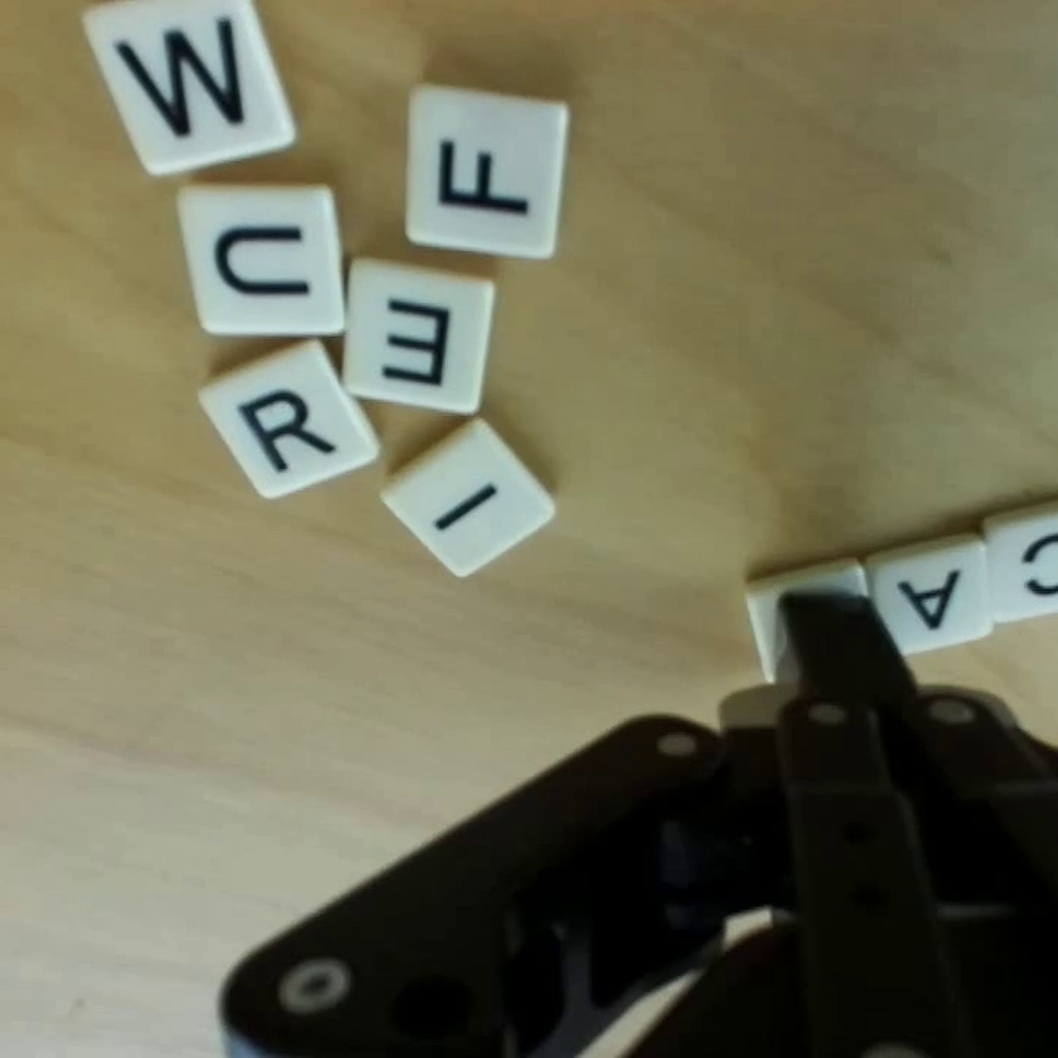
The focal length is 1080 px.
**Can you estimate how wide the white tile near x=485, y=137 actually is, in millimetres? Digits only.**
19

